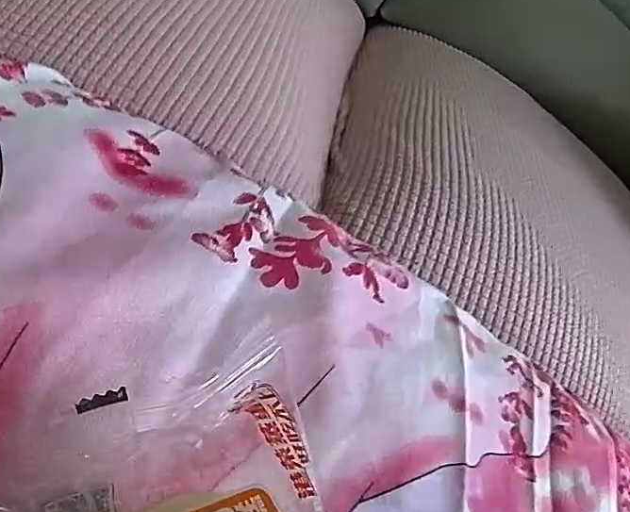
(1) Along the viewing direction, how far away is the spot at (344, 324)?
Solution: About 0.226 m.
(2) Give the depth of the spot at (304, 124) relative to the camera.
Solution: Around 0.391 m.
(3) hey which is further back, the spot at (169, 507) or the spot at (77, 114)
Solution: The spot at (77, 114) is further.
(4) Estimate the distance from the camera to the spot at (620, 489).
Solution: Looks like 0.273 m.
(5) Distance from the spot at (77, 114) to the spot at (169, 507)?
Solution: It comes to 0.191 m.
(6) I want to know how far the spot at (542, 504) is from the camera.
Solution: Close to 0.229 m.
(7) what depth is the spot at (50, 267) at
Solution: Around 0.166 m.
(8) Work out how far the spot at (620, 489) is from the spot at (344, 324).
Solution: Around 0.192 m.
